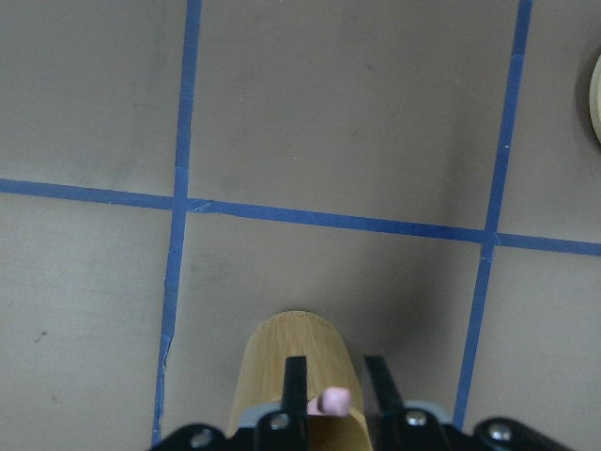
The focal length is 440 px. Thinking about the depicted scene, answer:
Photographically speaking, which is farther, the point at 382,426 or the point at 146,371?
the point at 146,371

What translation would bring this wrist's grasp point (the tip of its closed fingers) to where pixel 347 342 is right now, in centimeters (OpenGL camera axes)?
(2.4, -3.3, -17.9)

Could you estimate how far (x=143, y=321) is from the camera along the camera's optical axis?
0.331 m

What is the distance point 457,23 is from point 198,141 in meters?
0.205

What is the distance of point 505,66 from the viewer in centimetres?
31.9

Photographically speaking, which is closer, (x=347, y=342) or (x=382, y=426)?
(x=382, y=426)

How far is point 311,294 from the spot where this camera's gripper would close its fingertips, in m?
0.174

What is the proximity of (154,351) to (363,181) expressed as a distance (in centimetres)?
20.5

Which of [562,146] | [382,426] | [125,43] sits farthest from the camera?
[562,146]

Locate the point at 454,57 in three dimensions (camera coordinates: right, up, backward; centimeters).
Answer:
(11.0, 12.2, -31.6)

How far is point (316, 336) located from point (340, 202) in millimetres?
100

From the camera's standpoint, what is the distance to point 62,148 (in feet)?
1.025

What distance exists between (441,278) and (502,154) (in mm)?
104

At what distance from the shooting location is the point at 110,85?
309 millimetres

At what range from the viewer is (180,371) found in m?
0.337

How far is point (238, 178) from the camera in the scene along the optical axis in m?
0.320

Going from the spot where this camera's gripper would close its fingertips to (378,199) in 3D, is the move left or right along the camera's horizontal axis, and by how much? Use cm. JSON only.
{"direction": "right", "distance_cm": 4.5}

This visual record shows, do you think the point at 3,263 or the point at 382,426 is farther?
the point at 3,263

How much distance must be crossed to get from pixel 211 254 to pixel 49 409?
0.579 feet

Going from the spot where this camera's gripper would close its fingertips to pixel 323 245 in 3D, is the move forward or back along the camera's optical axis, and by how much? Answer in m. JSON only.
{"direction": "forward", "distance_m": 0.169}

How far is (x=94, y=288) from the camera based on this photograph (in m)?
0.326

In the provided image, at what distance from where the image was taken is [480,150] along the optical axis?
325 millimetres

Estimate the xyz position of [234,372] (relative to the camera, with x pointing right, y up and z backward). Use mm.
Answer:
(-53, -114, -339)

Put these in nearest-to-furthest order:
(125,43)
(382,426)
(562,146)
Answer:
(382,426)
(125,43)
(562,146)

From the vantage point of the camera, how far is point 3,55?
0.994 feet

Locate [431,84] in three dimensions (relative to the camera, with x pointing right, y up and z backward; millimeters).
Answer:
(94, 103, -318)

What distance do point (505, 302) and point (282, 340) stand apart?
0.600ft
